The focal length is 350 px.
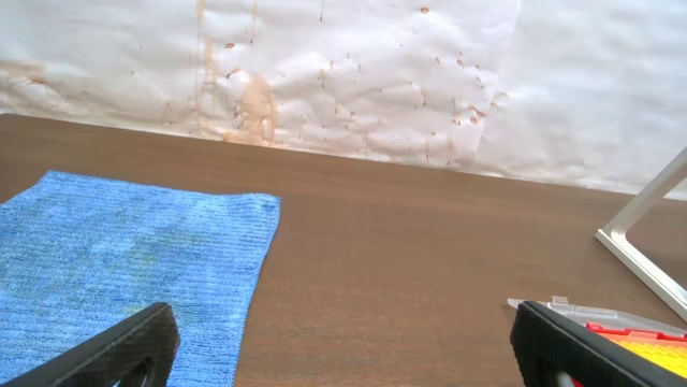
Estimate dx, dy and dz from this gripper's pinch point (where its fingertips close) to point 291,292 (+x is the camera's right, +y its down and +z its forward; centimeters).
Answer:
(-4.3, 5.7, 23.4)

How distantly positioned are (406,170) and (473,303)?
0.991 feet

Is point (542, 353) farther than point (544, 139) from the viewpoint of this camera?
No

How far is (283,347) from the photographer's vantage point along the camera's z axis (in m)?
0.28

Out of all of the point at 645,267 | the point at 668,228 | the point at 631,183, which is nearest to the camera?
the point at 645,267

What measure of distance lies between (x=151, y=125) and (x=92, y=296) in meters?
0.39

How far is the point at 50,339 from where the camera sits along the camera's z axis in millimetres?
254

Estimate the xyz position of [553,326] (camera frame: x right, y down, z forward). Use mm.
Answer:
(48, 29, 76)

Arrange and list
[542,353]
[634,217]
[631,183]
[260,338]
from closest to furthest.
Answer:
[542,353] → [260,338] → [634,217] → [631,183]

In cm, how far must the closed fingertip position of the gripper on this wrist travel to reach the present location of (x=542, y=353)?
5.0

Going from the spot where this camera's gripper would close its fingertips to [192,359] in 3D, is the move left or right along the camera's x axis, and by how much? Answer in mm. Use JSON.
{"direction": "left", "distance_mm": 107}

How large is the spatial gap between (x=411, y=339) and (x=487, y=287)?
12.4 cm

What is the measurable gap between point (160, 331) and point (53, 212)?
1.272 feet

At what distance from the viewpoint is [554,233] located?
0.49 metres

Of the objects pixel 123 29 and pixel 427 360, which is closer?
pixel 427 360

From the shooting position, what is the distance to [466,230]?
46.8 centimetres

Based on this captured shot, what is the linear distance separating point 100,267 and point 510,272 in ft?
1.41

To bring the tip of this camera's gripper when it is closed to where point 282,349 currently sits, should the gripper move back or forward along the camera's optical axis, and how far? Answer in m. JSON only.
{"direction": "forward", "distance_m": 0.181}

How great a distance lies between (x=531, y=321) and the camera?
0.272 ft

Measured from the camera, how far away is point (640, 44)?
1.803 ft

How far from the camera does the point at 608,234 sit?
1.566 feet

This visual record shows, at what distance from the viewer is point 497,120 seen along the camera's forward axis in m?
0.60

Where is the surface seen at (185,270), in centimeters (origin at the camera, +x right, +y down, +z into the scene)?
(-14.5, 7.2, 33.2)

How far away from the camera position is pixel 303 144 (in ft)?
2.04

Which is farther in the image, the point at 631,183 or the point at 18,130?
the point at 631,183

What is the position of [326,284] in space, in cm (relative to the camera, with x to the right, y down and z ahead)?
(-1.0, 8.9, 34.7)

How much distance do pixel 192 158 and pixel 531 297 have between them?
1.617 feet
